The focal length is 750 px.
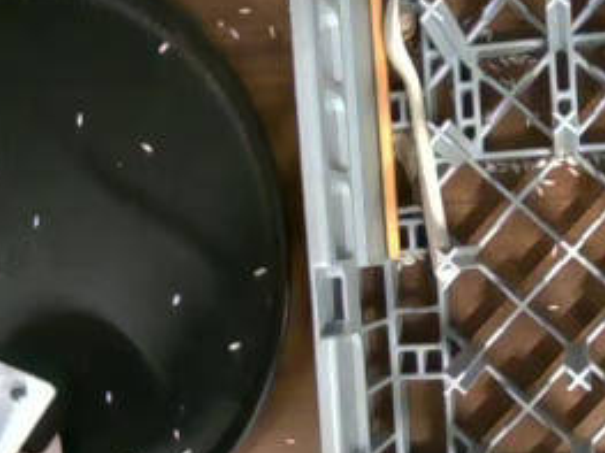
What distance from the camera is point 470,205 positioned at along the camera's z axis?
39.9cm

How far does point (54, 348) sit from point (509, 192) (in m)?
0.292

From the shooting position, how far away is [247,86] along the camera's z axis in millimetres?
447

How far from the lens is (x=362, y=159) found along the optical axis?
0.369m

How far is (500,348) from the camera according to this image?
39.1 centimetres

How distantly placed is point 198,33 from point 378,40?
0.114 meters

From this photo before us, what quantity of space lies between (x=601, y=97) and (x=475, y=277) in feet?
0.378

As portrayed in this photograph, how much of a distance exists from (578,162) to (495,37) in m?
0.079

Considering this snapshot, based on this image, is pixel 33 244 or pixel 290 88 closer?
pixel 290 88

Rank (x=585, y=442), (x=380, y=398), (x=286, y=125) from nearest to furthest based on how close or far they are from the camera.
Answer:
(x=585, y=442) → (x=380, y=398) → (x=286, y=125)

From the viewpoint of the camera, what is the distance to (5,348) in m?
0.499

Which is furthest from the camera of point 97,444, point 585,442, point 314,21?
point 97,444

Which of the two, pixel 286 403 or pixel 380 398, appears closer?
pixel 380 398

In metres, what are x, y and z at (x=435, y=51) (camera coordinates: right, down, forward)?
(0.071, -0.092, 0.396)

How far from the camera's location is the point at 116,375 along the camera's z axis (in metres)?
0.473

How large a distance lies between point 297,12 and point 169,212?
0.169 m

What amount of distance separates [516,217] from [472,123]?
0.055 metres

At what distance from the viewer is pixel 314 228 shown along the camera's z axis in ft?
1.083

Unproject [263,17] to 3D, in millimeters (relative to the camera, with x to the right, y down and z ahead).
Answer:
(-19, -118, 448)

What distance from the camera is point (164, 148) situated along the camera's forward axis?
46.2cm

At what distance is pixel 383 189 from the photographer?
391 millimetres

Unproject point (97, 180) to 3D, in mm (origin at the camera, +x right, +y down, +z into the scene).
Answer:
(-117, -26, 478)

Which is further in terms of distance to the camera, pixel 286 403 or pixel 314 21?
pixel 286 403
